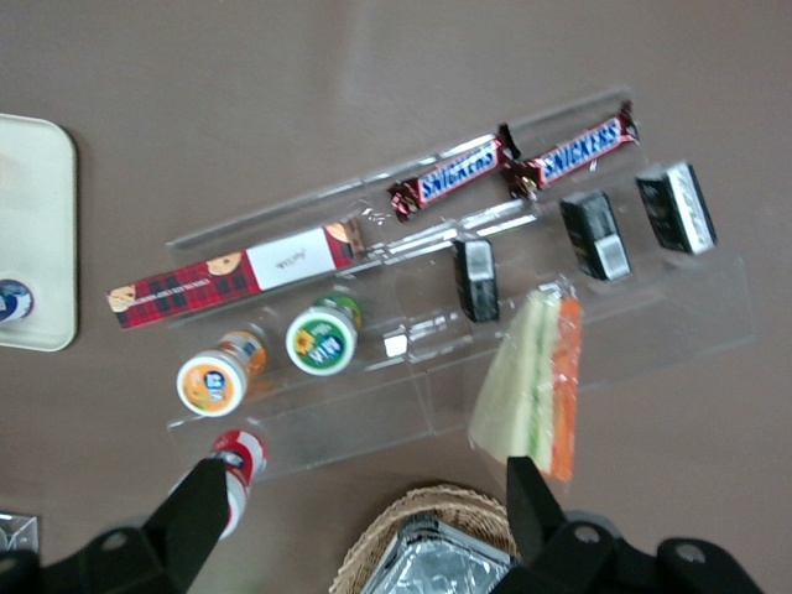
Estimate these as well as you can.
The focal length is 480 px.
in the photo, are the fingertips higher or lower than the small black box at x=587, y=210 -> In the photo, the fingertips appear lower than the small black box at x=587, y=210.
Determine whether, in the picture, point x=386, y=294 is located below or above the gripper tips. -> Point x=386, y=294 appears above the gripper tips in the picture.
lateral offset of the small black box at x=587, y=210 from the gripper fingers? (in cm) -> Best guess: 16.0cm to the right.
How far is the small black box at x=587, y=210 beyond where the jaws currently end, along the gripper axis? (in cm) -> 24.9cm forward.
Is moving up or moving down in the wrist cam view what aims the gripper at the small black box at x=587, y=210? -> That's a move up.
